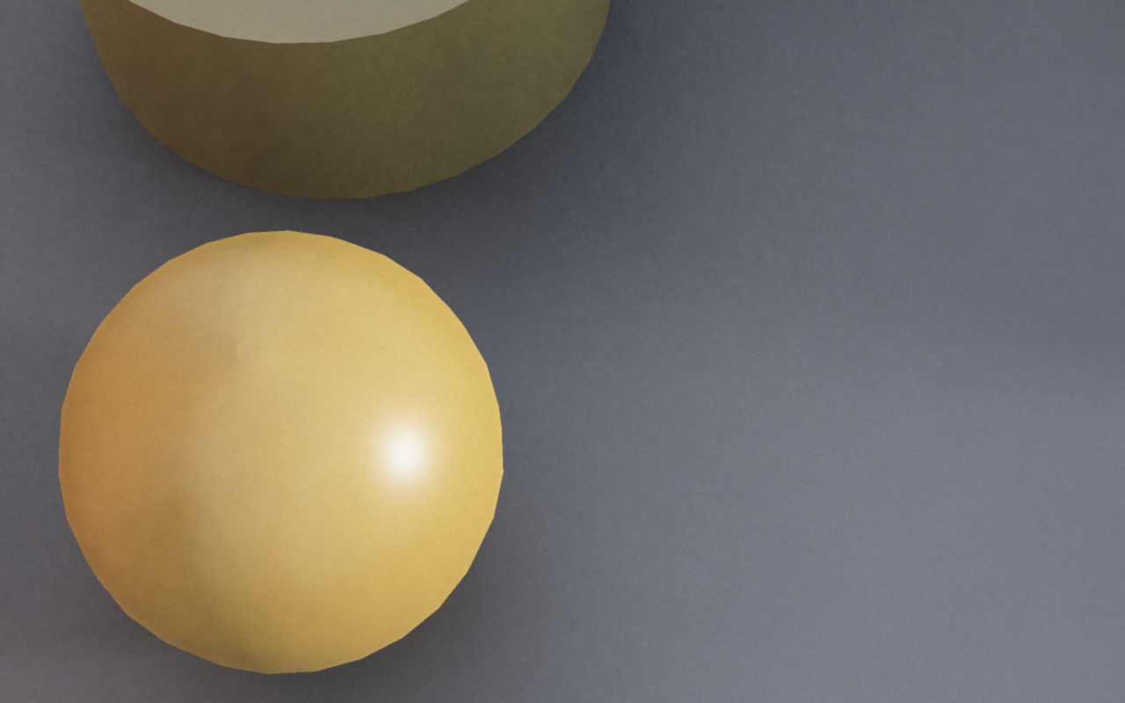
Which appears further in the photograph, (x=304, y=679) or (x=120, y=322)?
(x=304, y=679)

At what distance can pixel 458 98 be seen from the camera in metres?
0.379

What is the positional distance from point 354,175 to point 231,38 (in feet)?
0.141

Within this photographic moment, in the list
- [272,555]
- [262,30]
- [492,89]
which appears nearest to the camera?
[272,555]

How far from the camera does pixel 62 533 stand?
0.369m

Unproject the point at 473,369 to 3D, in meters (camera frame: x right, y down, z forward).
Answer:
(-0.013, 0.003, 0.328)

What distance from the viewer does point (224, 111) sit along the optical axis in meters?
0.377

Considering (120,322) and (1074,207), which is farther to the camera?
(1074,207)

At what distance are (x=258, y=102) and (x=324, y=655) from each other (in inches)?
3.91

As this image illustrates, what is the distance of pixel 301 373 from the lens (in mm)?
307

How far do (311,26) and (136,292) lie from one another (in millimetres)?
57

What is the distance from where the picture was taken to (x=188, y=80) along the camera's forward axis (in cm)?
37.3

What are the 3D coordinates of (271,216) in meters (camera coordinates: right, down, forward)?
(-0.052, -0.024, 0.396)

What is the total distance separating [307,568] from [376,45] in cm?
9.3

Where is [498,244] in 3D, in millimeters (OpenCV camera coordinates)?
(-11, -19, 392)

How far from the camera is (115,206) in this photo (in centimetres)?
39.8

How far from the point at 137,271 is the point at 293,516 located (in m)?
0.101

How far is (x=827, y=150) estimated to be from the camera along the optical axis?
398mm

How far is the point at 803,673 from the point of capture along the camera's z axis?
1.161ft

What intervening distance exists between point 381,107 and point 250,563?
97mm

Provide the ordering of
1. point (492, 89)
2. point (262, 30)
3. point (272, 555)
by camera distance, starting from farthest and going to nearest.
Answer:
point (492, 89) → point (262, 30) → point (272, 555)

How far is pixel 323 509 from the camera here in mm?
306

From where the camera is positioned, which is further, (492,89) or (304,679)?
(492,89)
